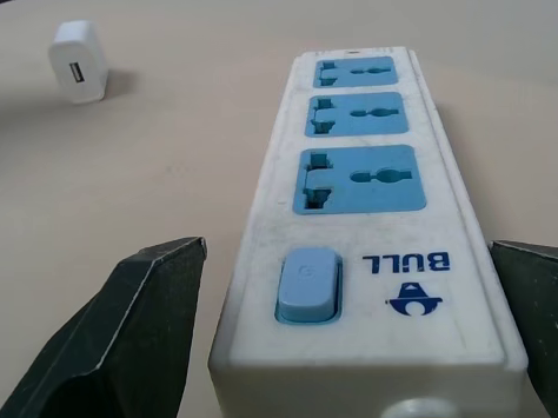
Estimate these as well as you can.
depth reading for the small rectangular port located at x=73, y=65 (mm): 270
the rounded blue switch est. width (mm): 11
